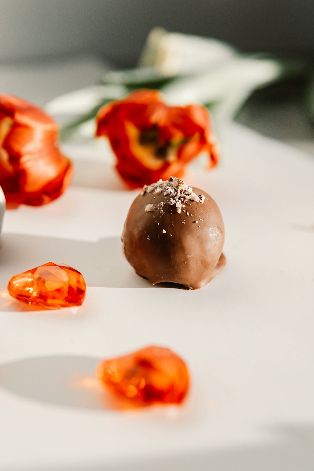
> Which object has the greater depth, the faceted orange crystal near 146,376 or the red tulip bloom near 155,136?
The red tulip bloom is the more distant one.
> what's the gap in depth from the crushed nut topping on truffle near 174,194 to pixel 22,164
Depth difference is 1.4 in.
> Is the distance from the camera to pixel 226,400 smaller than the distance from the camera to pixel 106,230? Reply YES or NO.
YES
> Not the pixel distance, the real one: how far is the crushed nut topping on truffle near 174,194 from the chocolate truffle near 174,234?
Somewhere around 0.5 in.
